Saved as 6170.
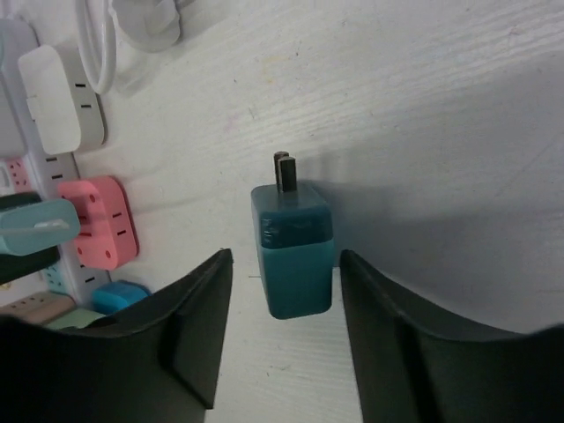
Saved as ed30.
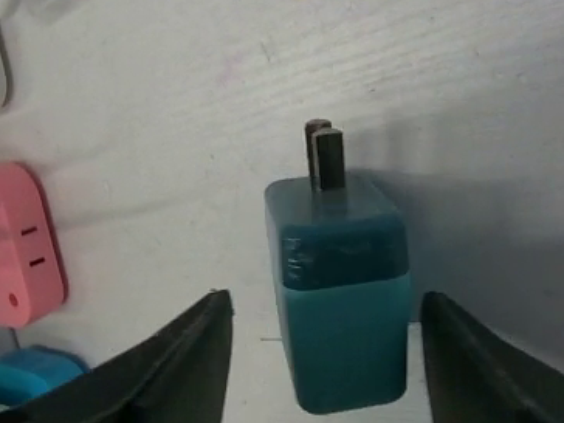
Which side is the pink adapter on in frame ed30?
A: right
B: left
B
